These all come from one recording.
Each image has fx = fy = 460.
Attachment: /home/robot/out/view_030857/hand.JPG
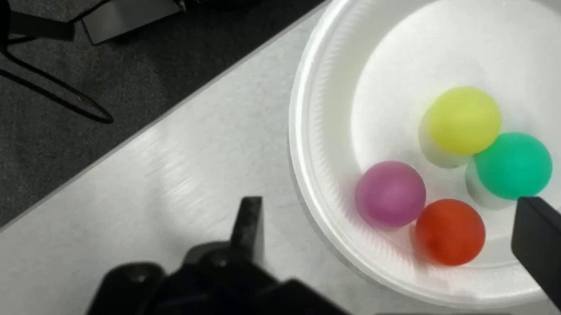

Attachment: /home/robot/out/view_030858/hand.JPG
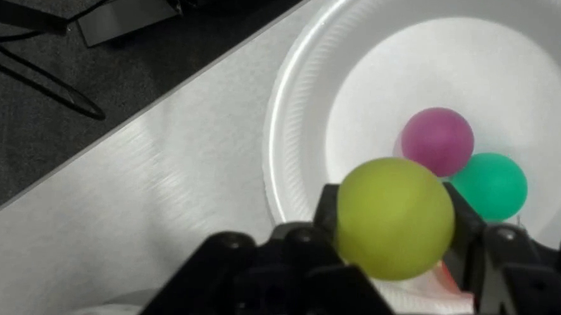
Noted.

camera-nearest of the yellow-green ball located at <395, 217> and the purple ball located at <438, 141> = The yellow-green ball
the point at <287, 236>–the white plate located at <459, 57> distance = 19.8 cm
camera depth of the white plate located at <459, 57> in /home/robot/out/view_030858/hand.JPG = 27.2 cm
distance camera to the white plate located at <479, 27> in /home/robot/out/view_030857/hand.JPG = 27.1 cm
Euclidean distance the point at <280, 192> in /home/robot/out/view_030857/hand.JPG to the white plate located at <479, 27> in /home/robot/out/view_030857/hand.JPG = 15.7 cm
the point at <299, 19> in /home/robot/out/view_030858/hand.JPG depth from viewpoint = 27.4 cm
